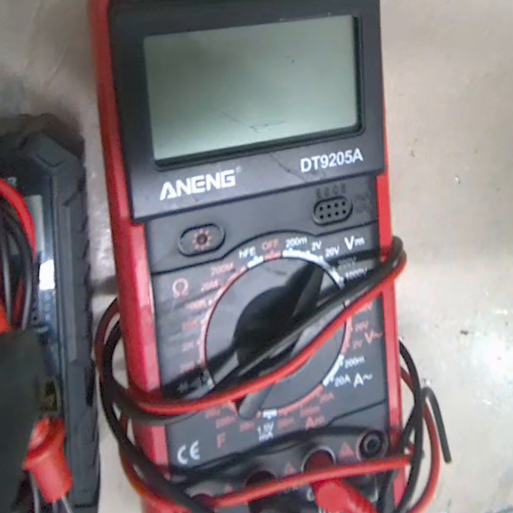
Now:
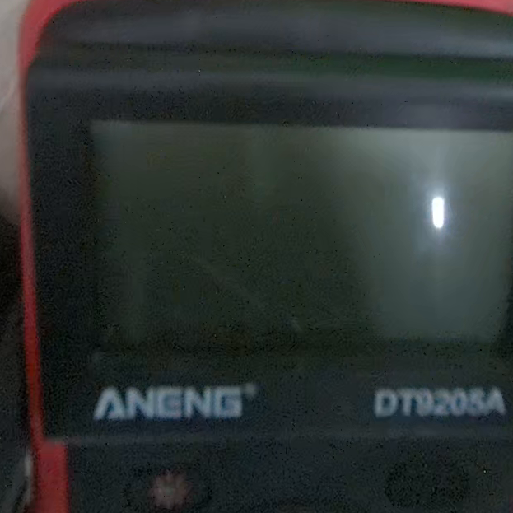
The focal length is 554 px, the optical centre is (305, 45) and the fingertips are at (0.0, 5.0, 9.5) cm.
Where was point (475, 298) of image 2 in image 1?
[340, 106]
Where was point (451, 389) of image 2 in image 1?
[336, 152]
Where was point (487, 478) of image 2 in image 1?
[361, 201]
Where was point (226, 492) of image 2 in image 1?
[232, 234]
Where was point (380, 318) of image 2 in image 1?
[295, 122]
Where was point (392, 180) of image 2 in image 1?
[291, 49]
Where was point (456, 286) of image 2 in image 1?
[330, 101]
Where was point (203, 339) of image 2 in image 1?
[210, 146]
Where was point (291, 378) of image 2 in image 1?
[257, 159]
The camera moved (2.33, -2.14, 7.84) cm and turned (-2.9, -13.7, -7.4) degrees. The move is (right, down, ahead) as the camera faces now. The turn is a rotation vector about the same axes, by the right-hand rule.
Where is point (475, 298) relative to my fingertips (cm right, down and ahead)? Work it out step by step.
Same point in image 1: (340, 106)
Lens distortion: small
Without the rotation = (340, 106) rotated by (2.9, 13.7, 7.4) degrees = (470, 93)
Parallax in y = 93 - 298 = -205 px
Pixels from centre = 93 - 45 = 48 px
Depth = (focal length * move down - pixels from centre * move ahead) / parallax = (554 * (-2.14) - 48 * 7.84) / (-205) = (-1185.56 - 376.32) / (-205) = -1561.88 / (-205) = 7.6 cm
Right of the camera ~ 2.4 cm
Down from the camera ~ 3.3 cm
Offset = (right, down, depth) - fingertips = (2.4, 3.3, 7.6) - (0.0, 5.0, 9.5) = (2.4, -1.7, -1.9) cm
Between the fingers? no
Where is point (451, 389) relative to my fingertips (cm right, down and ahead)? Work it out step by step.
Same point in image 1: (336, 152)
Lens distortion: small
Without the rotation = (336, 152) rotated by (2.9, 13.7, 7.4) degrees = (459, 139)
Parallax in y = 139 - 389 = -250 px
Pixels from centre = 139 - 45 = 94 px
Depth = (focal length * move down - pixels from centre * move ahead) / parallax = (554 * (-2.14) - 94 * 7.84) / (-250) = (-1185.56 - 736.96) / (-250) = -1922.52 / (-250) = 7.7 cm
Right of the camera ~ 2.1 cm
Down from the camera ~ 4.5 cm
Offset = (right, down, depth) - fingertips = (2.1, 4.5, 7.7) - (0.0, 5.0, 9.5) = (2.1, -0.5, -1.8) cm
Between the fingers? maybe
